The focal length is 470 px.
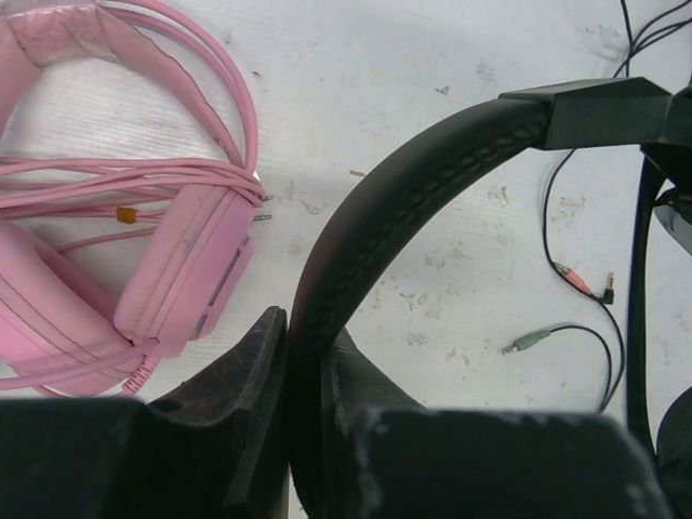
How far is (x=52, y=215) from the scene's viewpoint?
0.282 meters

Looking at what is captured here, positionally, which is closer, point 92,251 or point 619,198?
point 92,251

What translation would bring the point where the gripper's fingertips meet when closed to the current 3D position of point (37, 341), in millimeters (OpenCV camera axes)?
(-124, 17, 50)

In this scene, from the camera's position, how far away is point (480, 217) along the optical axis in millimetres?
382

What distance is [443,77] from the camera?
355mm

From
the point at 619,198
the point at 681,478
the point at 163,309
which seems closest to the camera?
the point at 681,478

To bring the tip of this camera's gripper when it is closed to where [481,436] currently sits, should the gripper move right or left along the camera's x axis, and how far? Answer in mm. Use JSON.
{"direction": "right", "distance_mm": 22}

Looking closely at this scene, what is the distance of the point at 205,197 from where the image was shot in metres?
0.229

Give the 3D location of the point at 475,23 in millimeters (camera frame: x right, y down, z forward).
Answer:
(97, -177, 357)

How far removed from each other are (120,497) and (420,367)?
0.368 m

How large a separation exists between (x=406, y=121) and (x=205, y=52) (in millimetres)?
148

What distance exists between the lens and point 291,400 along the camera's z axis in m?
0.097

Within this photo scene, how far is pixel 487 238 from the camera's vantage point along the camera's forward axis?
1.267ft

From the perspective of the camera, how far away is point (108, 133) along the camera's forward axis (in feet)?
0.946

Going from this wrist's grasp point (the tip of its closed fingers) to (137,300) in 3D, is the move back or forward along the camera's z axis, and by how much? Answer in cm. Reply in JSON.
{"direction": "forward", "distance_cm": 6.2}

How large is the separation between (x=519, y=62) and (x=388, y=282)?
0.201 meters

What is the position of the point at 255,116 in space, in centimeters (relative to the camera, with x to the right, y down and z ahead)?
(-6.2, -9.7, 31.6)

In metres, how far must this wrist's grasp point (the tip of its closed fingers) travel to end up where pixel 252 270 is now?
0.189

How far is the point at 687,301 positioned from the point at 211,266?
467 mm

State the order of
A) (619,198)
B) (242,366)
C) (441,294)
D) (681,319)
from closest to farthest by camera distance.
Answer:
1. (242,366)
2. (441,294)
3. (619,198)
4. (681,319)

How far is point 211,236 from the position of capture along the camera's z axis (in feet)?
0.724

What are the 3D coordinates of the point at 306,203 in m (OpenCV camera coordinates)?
(-0.029, -0.040, 0.335)

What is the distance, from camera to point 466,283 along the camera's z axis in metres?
0.387

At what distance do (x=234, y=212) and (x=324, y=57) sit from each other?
0.152 m

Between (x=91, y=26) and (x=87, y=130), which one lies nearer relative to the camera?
(x=91, y=26)

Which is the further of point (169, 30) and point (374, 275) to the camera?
point (169, 30)

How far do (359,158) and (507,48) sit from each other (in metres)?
0.148
